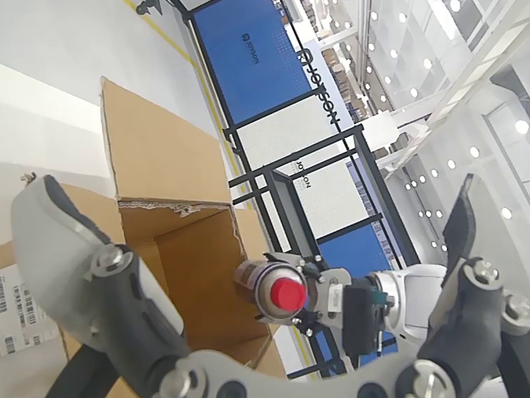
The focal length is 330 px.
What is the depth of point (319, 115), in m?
3.419
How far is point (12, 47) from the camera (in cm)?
123.4
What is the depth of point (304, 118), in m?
3.436
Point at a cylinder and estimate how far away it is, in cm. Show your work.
Position in the image: (276, 286)
Opposite edges: (255, 304), (290, 265)
Size in the image = sqrt((290 - 255)^2 + (304 - 265)^2) = 52 px
True size ≈ 6.2 cm
Distance from the camera = focal length * true size / size in the image = 330 * 6.2 / 52 = 39.3 cm
